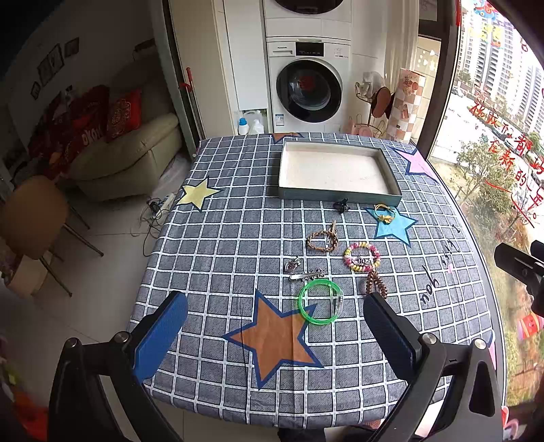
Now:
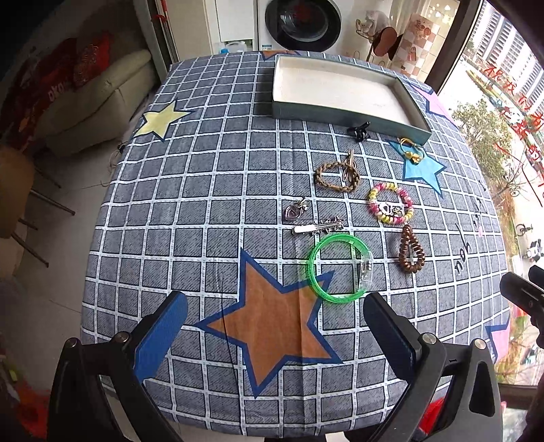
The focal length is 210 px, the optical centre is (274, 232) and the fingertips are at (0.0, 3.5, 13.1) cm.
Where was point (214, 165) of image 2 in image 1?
[238, 234]
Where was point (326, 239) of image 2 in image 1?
[312, 283]
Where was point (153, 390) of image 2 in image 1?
[181, 384]
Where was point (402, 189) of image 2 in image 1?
[372, 245]
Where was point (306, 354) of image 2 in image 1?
[296, 359]
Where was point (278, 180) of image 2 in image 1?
[282, 245]
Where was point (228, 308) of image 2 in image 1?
[245, 326]
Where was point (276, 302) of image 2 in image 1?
[277, 323]
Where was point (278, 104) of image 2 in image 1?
[283, 189]
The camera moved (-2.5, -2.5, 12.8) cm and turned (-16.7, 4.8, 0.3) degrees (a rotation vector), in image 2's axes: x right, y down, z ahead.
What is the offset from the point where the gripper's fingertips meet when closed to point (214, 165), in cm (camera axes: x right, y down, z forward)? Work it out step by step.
In image 1: (238, 234)
Lens distortion: small
With the camera's turn undone = (238, 234) rotated by (16.7, -4.8, -0.3) degrees = (217, 171)
Shift in y = 171 - 165 = 6 px, too small to triangulate
Depth ~ 27.0 cm
Right of the camera ~ -8.2 cm
Down from the camera ~ -9.2 cm
From the fingertips = (right, down, depth) - fingertips = (-8.2, -9.2, 27.0) - (0.0, 3.5, 13.1) = (-8.2, -12.7, 13.9) cm
Would the fingertips close on that exact spot? no
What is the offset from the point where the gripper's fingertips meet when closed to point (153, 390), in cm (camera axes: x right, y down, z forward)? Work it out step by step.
In image 1: (181, 384)
Lens distortion: too large to triangulate
Depth ~ 17.0 cm
Right of the camera ~ -14.9 cm
Down from the camera ~ 19.4 cm
From the fingertips = (right, down, depth) - fingertips = (-14.9, 19.4, 17.0) - (0.0, 3.5, 13.1) = (-14.9, 15.9, 3.9) cm
Would the fingertips close on that exact spot? no
